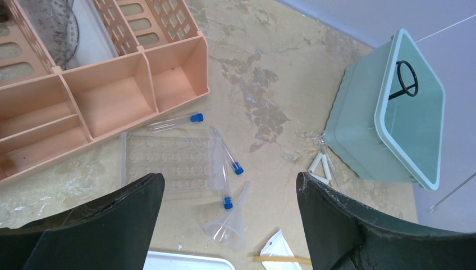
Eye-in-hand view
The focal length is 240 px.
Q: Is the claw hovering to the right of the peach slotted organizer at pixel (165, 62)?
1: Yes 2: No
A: 1: Yes
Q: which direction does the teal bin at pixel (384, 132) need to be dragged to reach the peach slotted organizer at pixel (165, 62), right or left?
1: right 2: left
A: 2: left
